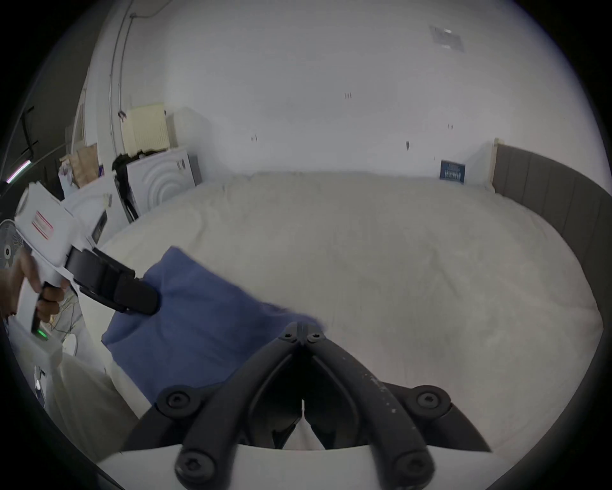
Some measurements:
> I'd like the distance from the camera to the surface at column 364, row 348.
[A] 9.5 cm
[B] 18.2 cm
[B]
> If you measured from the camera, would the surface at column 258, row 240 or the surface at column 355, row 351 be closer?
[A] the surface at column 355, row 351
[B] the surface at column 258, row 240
[A]
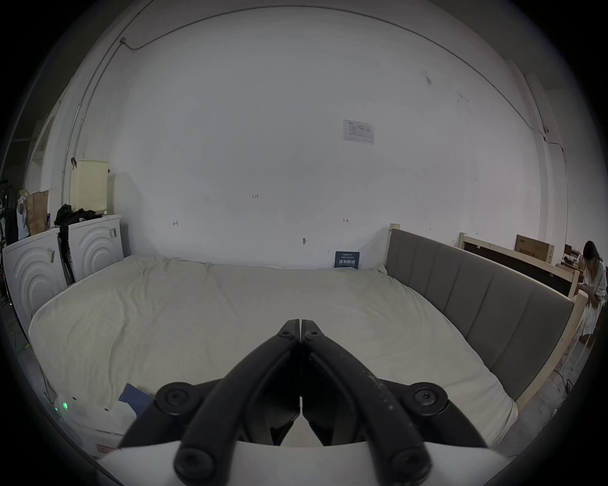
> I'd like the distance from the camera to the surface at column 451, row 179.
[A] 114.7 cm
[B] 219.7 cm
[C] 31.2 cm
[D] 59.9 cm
[A]
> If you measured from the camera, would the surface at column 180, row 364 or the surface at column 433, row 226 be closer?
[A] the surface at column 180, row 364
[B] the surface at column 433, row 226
[A]
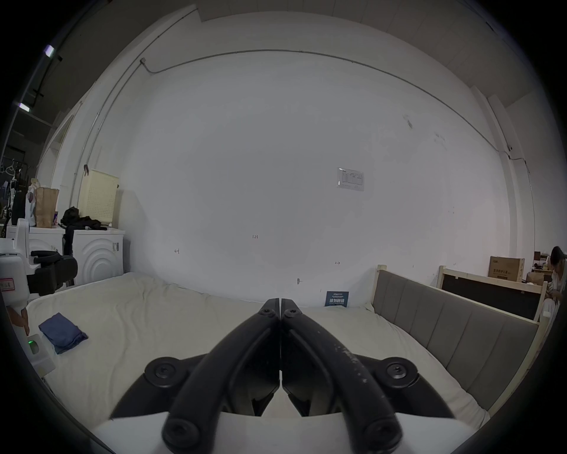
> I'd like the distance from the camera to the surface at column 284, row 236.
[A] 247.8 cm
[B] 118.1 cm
[B]
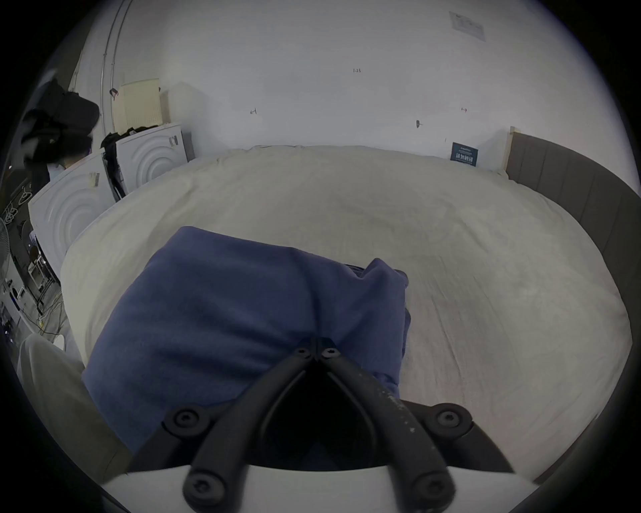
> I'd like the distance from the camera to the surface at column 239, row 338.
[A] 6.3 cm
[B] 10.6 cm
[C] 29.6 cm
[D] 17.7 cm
[B]
